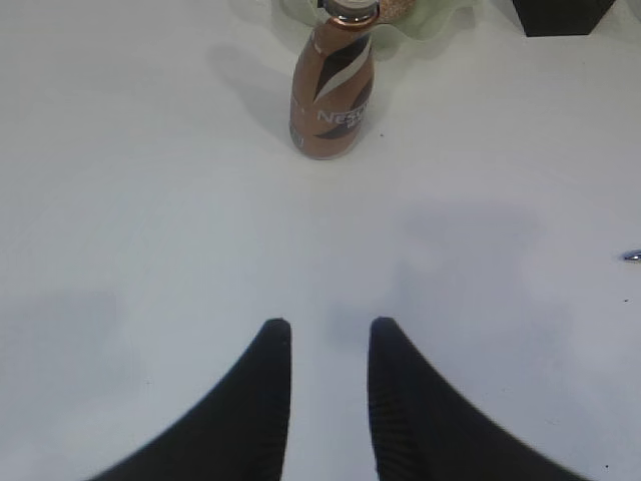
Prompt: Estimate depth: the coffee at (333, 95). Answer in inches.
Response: Approximately 13.2 inches.

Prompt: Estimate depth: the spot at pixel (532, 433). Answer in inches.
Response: Approximately 13.3 inches.

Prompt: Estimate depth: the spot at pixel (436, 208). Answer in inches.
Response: Approximately 15.8 inches.

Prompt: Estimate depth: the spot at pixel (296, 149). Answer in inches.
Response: Approximately 16.2 inches.

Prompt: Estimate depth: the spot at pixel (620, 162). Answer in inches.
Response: Approximately 17.4 inches.

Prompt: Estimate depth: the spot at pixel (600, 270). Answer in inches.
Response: Approximately 15.6 inches.

